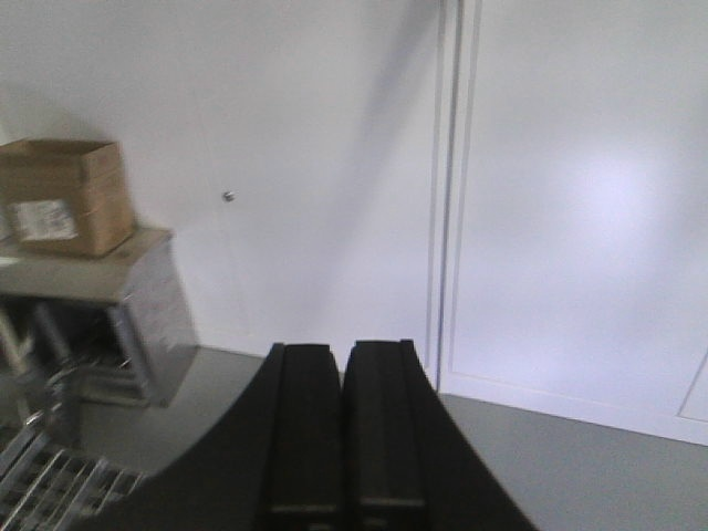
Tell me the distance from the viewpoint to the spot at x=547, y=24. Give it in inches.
Around 28.2 inches

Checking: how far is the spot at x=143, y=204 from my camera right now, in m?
Around 1.219 metres

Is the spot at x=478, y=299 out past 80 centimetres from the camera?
Yep

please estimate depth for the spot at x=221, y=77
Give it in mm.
Around 972 millimetres

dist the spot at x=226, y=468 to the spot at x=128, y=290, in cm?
Around 105.3 centimetres

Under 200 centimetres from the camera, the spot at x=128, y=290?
Yep

